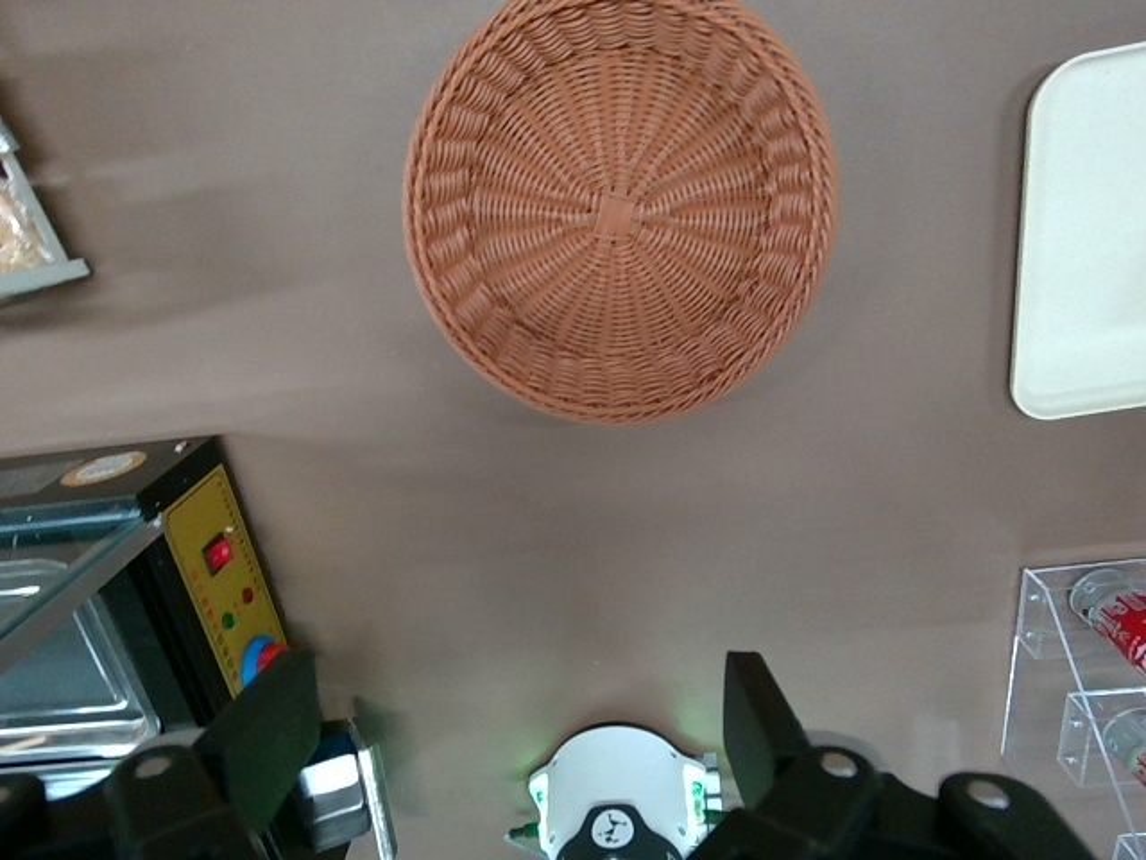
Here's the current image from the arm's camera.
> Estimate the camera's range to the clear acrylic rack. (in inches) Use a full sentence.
The clear acrylic rack appears at a camera distance of 26.5 in.
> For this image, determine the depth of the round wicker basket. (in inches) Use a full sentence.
The z-distance from the camera to the round wicker basket is 19.9 in.
